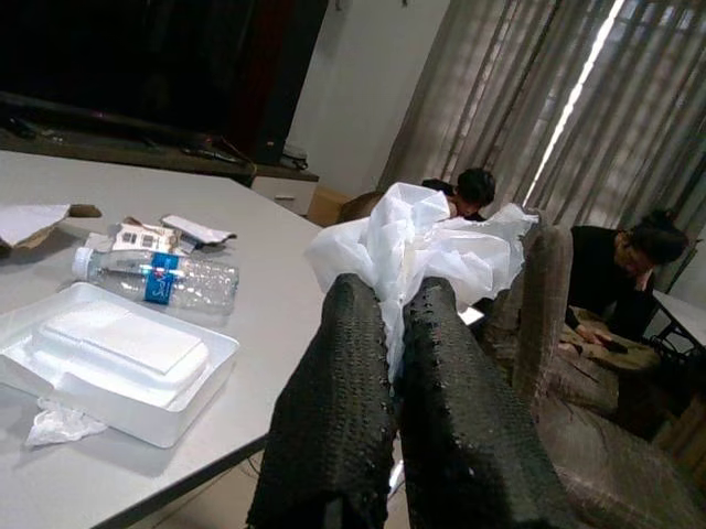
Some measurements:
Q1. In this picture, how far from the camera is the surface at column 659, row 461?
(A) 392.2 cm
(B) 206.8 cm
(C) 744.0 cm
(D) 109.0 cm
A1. D

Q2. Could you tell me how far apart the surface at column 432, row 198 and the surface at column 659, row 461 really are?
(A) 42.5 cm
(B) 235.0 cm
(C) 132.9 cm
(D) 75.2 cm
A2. C

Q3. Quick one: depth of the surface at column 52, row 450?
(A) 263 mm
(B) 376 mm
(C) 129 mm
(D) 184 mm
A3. A

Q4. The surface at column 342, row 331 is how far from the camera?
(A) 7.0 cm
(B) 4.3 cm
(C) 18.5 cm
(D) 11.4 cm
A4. A

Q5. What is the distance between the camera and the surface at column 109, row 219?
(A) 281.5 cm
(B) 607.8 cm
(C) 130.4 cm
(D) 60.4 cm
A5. D

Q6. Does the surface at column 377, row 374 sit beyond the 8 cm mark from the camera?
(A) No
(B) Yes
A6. A

